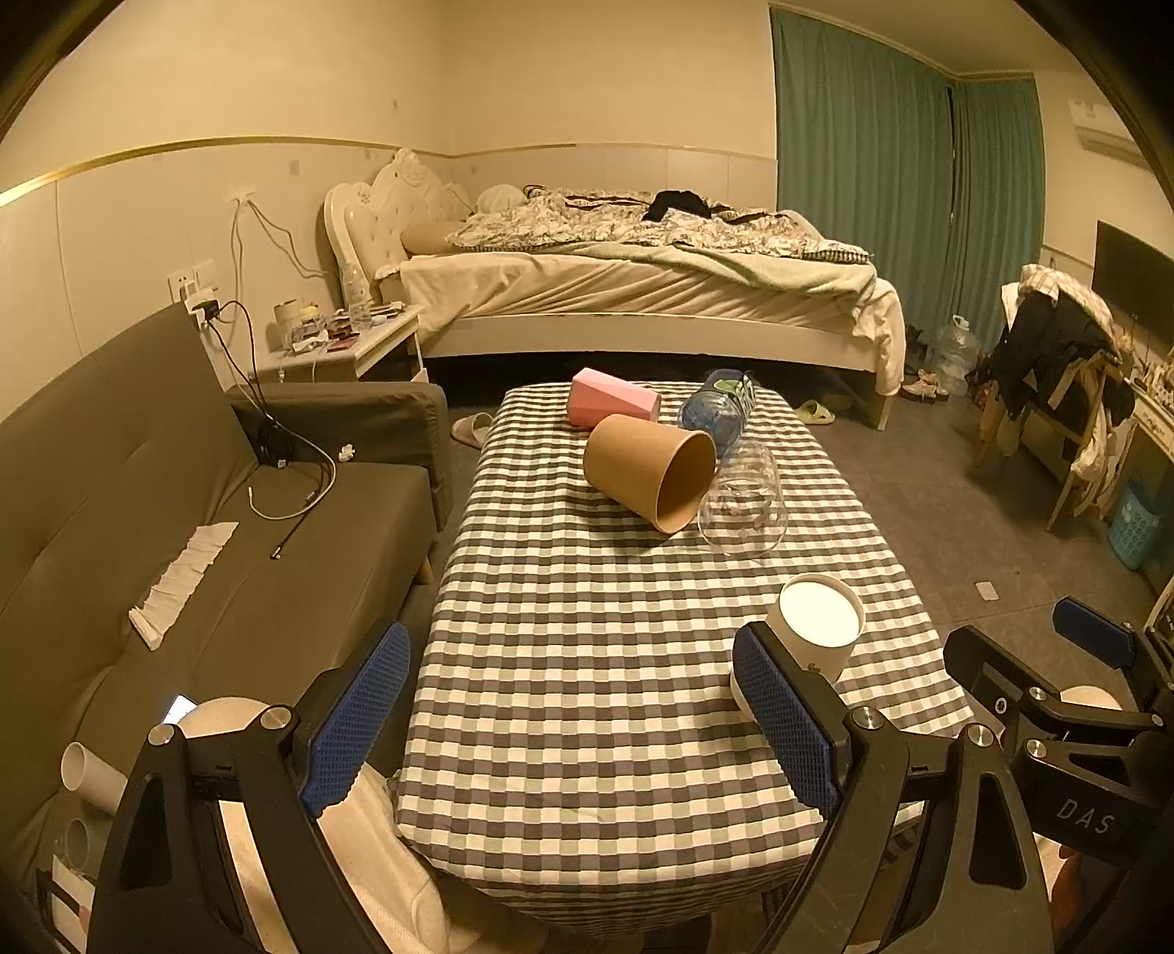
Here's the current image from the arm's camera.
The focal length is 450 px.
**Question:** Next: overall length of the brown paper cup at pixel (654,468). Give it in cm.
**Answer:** 11.7

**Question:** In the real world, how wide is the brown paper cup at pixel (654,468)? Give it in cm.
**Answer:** 7.5

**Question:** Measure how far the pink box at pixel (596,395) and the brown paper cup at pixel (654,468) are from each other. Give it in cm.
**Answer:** 18.2

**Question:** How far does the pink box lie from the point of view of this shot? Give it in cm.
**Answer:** 49.6

